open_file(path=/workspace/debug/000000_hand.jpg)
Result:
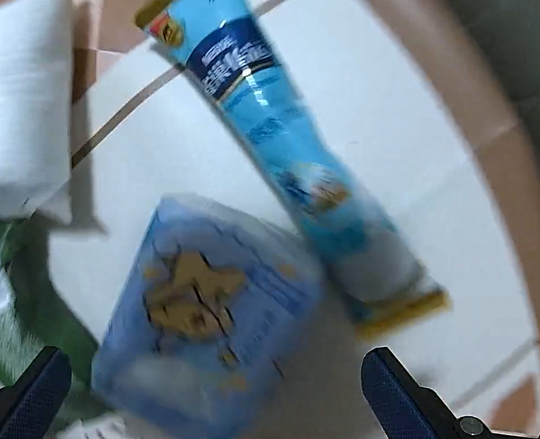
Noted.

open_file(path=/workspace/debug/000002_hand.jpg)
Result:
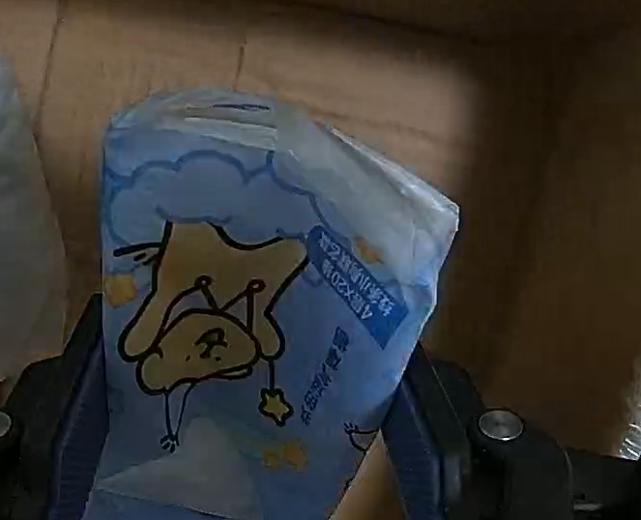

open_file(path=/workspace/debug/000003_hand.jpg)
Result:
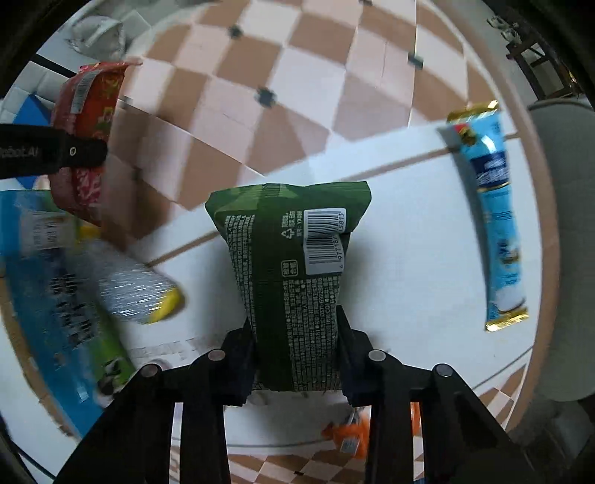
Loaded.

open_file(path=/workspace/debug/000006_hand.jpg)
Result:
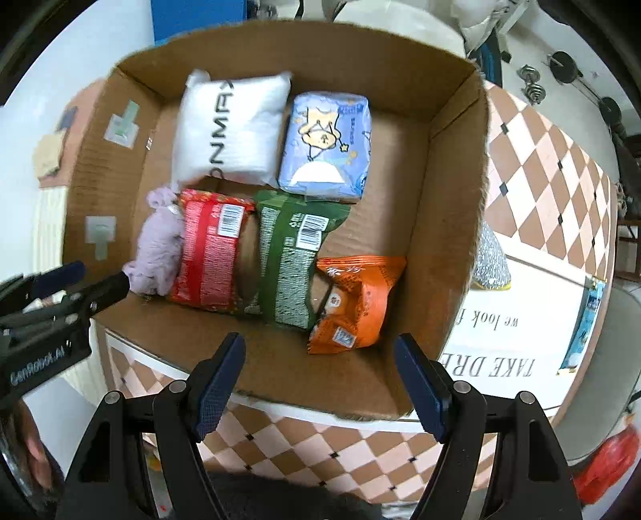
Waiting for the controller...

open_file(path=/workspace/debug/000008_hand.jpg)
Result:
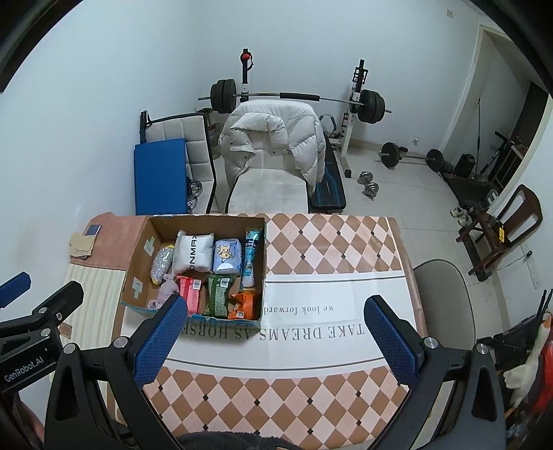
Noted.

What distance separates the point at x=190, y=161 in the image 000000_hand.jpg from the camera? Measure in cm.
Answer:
About 17.5 cm.
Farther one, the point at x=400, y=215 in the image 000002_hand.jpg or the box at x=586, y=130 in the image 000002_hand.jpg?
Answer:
The box at x=586, y=130 in the image 000002_hand.jpg.
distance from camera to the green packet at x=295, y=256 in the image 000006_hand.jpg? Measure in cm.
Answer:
About 18.5 cm.
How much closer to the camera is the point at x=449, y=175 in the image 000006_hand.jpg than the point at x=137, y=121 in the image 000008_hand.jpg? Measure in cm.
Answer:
72.2 cm.
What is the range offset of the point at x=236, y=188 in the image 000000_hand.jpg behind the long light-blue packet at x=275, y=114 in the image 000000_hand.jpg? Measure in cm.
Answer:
About 2.8 cm.
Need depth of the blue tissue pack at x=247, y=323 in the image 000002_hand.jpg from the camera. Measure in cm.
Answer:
About 9.8 cm.
